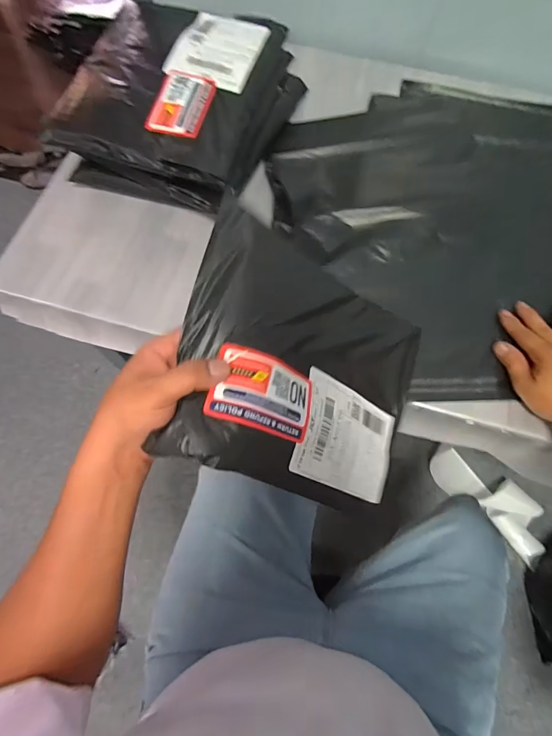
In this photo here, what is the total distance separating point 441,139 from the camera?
601 mm

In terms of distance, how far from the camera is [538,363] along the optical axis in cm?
45.4

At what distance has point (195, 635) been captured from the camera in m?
0.467

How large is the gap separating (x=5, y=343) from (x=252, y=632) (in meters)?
1.130

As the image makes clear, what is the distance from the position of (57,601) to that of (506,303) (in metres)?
0.585

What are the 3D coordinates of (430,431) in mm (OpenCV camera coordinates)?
(205, 84, 513)

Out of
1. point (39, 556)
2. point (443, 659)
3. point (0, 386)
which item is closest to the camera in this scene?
point (39, 556)

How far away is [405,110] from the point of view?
0.624m

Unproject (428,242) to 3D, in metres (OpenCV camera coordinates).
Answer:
(0.210, -0.172, 0.532)

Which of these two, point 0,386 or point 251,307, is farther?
point 0,386

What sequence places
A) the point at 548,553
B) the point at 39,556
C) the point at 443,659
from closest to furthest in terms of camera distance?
the point at 39,556
the point at 443,659
the point at 548,553

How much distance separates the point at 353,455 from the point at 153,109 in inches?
18.19

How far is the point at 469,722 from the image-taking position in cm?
45.7

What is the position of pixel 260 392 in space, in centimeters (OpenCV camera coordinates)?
(-1.3, 2.0, 31.2)

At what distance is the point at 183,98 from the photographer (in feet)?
1.540

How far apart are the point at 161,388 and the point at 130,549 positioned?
0.897 m

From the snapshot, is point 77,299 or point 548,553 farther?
point 548,553

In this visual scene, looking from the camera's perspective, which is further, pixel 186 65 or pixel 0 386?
pixel 0 386

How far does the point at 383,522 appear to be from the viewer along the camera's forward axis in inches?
39.55

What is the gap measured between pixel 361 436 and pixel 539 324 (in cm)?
27.8

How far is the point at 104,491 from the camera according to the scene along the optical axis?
0.312 meters

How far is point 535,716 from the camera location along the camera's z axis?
87.7 centimetres

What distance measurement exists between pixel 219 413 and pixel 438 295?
14.14 inches
